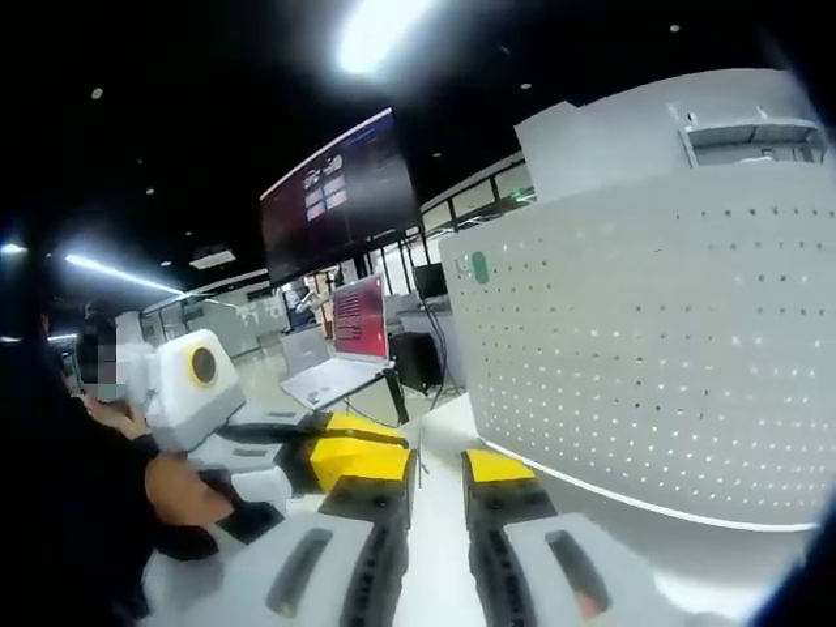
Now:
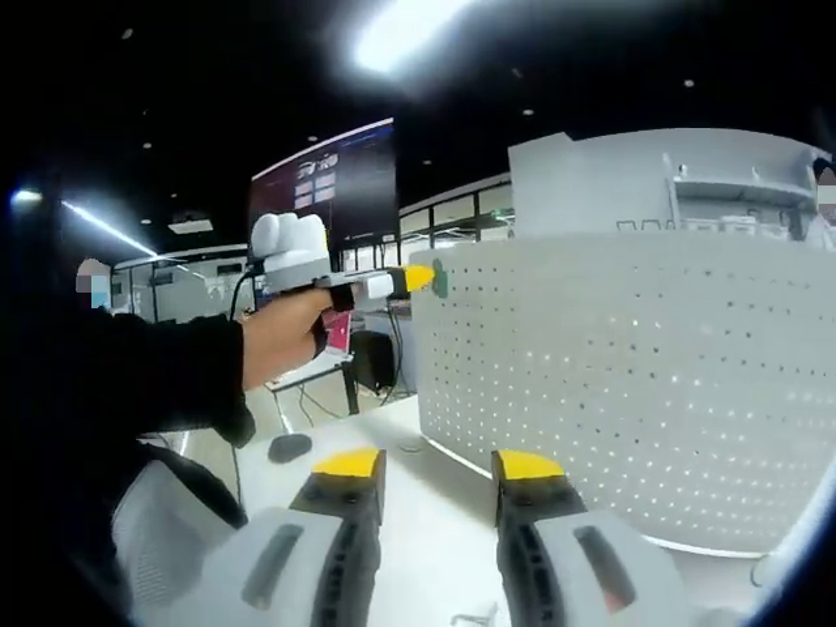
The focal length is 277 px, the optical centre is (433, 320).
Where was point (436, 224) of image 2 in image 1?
[459, 215]
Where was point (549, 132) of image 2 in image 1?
[551, 103]
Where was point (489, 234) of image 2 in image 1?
[512, 217]
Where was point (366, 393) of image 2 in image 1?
[414, 395]
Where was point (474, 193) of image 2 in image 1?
[491, 178]
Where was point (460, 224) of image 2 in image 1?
[482, 211]
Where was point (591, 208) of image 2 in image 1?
[609, 173]
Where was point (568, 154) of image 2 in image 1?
[575, 122]
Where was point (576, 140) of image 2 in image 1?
[580, 106]
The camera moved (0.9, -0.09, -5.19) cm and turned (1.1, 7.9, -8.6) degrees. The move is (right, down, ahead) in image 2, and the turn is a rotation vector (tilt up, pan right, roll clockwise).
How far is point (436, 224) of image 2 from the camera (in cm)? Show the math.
Match in image 1: (459, 215)
Lens distortion: small
Without the rotation = (459, 215) rotated by (-1.1, -7.9, 8.6) degrees = (436, 224)
Parallax in x = 436 - 436 = 0 px, too small to triangulate
Estimated depth ≈ 470.5 cm
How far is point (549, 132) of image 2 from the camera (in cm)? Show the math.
Match in image 1: (551, 103)
Lens distortion: too large to triangulate
Estimated depth ≈ 228.1 cm
